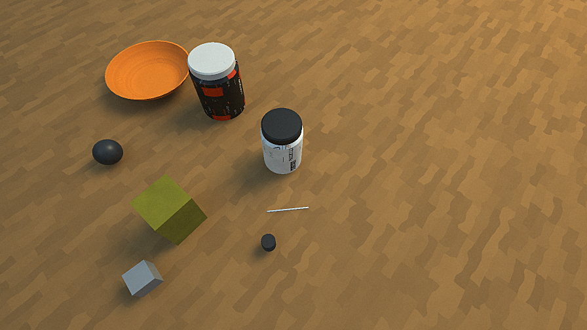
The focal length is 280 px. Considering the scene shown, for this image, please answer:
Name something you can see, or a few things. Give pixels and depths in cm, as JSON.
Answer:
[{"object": "cylinder", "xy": [268, 242], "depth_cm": 39.1}, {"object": "ball", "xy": [107, 152], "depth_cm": 44.1}, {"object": "jar", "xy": [282, 140], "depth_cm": 38.0}]

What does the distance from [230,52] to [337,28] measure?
0.329 metres

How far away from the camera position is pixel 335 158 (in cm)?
48.5

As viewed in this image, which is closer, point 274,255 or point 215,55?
point 274,255

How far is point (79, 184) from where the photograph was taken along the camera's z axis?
454 millimetres

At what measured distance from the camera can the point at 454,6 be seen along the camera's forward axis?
2.316ft

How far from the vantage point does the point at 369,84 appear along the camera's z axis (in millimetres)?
571

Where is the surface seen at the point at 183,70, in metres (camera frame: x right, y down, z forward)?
(-0.222, -0.191, 0.563)

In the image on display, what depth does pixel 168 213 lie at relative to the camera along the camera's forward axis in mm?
350

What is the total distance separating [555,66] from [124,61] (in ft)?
2.985

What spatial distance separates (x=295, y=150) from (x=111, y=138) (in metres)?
0.342

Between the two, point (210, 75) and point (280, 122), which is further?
point (210, 75)

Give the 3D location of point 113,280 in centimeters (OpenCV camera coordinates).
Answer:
(-25.0, 16.0, 38.6)

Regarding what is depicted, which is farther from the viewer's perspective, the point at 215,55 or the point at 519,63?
the point at 519,63

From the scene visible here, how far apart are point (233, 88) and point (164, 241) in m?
0.262

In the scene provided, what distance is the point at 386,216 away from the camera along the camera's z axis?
43.7 centimetres

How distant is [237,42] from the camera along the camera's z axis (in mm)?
626

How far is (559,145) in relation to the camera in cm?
50.7
